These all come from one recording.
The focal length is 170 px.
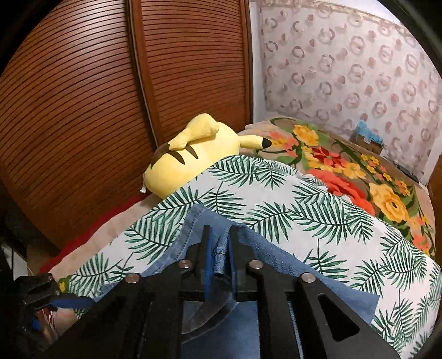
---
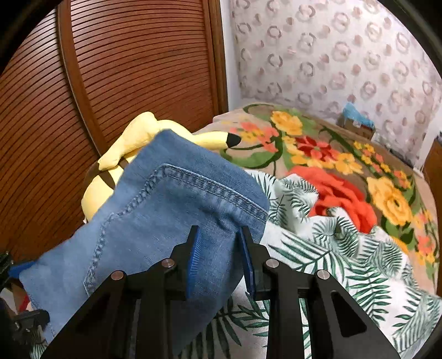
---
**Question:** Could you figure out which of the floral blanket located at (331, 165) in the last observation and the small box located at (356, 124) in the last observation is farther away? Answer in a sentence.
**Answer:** Checking the floral blanket located at (331, 165) in the last observation against the small box located at (356, 124) in the last observation, the farther from the camera turns out to be the small box.

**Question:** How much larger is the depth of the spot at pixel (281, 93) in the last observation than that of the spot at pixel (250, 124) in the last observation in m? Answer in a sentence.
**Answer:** From the viewpoint, the spot at pixel (281, 93) in the last observation is farther than the spot at pixel (250, 124) in the last observation by approximately 0.541 m.

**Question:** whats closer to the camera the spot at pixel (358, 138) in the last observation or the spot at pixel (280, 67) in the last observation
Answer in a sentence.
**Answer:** Of the spot at pixel (358, 138) in the last observation and the spot at pixel (280, 67) in the last observation, the shallower in depth is the spot at pixel (358, 138) in the last observation.

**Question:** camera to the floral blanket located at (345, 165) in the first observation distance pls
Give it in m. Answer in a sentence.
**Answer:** From the lens, the floral blanket located at (345, 165) in the first observation is about 0.833 m away.

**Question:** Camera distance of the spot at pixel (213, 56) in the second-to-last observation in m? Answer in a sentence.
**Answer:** Measured from the camera, the spot at pixel (213, 56) in the second-to-last observation is 0.660 m away.

